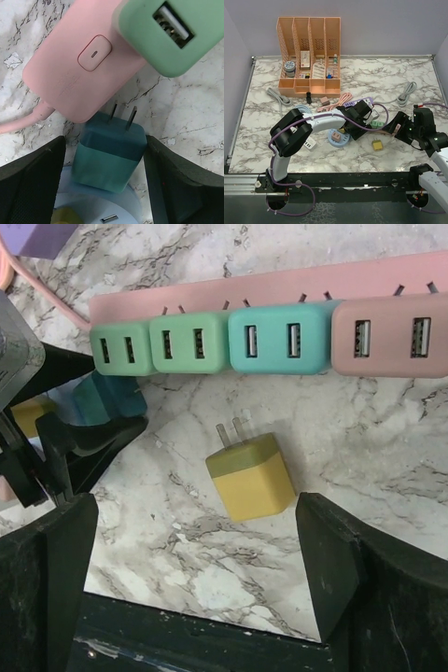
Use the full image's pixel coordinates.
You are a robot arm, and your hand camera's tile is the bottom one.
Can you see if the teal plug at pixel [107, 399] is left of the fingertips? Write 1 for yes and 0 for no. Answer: 1
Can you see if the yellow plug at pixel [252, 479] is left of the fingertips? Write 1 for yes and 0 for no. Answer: 0
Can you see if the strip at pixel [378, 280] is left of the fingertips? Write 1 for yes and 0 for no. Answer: 0
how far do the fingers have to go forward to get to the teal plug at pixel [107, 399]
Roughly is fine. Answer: 13 cm
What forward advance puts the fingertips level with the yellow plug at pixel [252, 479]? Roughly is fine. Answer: 6 cm
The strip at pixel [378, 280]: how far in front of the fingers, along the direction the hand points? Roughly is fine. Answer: 8 cm
